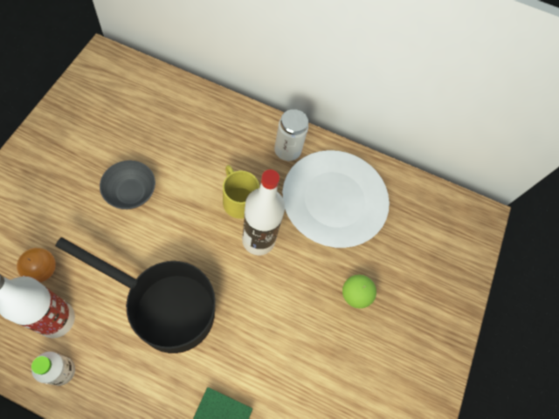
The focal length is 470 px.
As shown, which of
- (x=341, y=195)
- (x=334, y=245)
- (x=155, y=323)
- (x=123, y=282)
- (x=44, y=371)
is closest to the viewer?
(x=44, y=371)

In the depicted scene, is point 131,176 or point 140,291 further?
point 131,176

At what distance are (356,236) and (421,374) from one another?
1.044 ft

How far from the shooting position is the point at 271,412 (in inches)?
36.25

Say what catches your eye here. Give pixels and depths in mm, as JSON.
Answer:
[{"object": "pot", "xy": [162, 300], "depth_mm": 981}, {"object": "bottle", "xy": [52, 368], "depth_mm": 820}, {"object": "bowl", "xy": [127, 184], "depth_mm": 1081}]

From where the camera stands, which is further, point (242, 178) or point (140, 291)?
point (242, 178)

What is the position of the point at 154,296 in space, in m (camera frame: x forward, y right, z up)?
(0.983, -0.266, -0.184)

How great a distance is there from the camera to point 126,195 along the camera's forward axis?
1.070 metres

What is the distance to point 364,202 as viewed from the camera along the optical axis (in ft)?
3.700

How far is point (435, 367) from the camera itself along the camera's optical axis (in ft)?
3.254

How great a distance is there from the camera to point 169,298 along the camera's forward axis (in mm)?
984

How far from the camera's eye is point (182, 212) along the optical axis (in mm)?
1072

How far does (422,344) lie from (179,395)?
1.687 feet

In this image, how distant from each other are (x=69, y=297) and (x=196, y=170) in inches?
15.68

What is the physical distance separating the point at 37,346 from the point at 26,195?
34.7cm

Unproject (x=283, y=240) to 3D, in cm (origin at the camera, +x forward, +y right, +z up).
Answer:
(107.1, 0.9, -7.1)

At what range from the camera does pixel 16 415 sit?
57.82 inches

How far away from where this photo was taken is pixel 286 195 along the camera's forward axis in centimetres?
110.0
